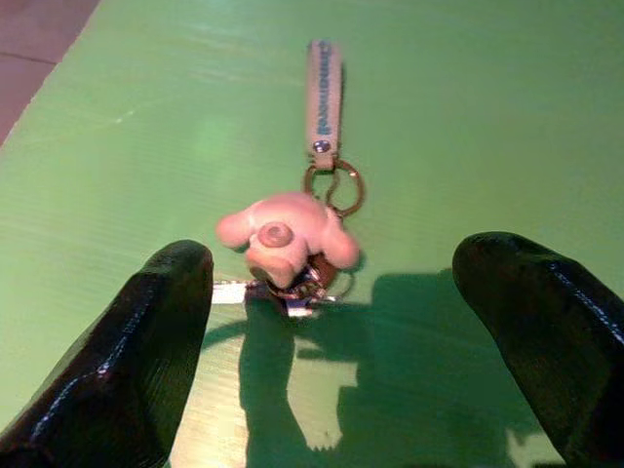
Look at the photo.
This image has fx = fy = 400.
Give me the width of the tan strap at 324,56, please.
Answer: 0.6 in.
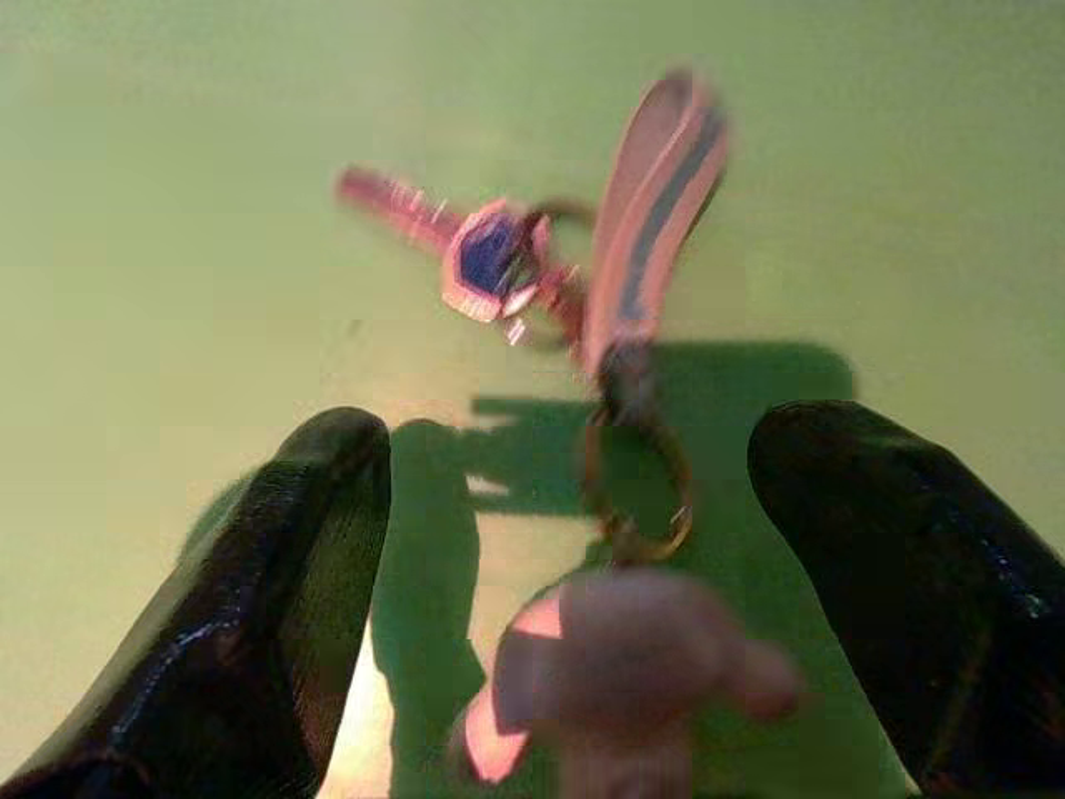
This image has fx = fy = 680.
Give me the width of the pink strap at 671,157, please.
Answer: 0.6 in.
